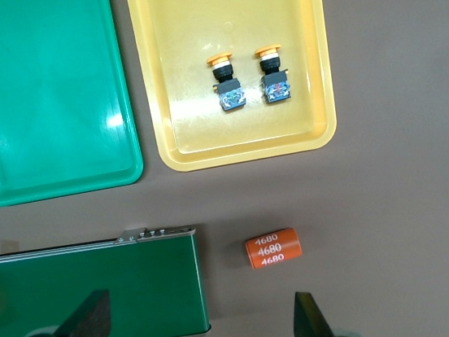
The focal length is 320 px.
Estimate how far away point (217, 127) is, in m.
0.484
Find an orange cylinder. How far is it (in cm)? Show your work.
Pixel: (273, 248)
Edges: (249, 255), (299, 240)
Size in the image = √((299 - 249)² + (255 - 240)²) = 52 px
True size ≈ 7.9 cm
Distance = focal length · true size / size in the image = 320 · 7.9 / 52 = 48.6 cm
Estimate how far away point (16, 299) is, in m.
0.445
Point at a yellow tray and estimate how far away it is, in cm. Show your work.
Pixel: (185, 25)
Edges: (144, 81), (328, 58)
Size in the image = √((328 - 144)² + (81 - 58)²) = 185 px
True size ≈ 26.4 cm
Distance = focal length · true size / size in the image = 320 · 26.4 / 185 = 45.7 cm
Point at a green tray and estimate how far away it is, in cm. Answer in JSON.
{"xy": [49, 126], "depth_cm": 47.7}
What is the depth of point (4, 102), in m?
0.471
